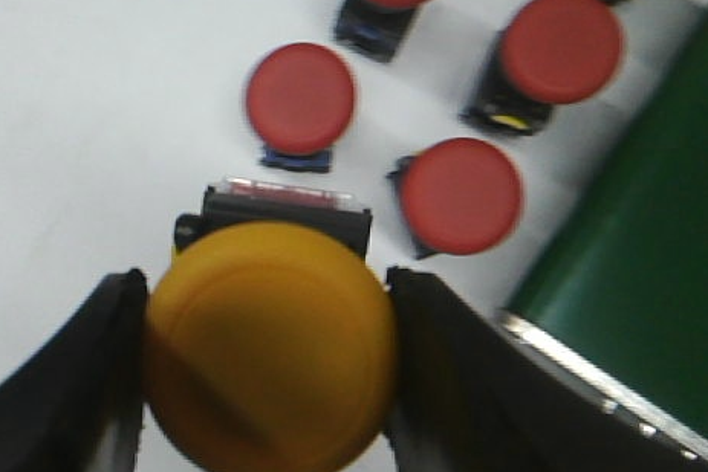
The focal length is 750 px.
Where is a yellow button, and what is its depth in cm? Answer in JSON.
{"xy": [271, 359], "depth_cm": 10.8}
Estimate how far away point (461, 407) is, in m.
0.088
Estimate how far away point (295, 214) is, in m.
0.129
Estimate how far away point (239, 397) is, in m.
0.108
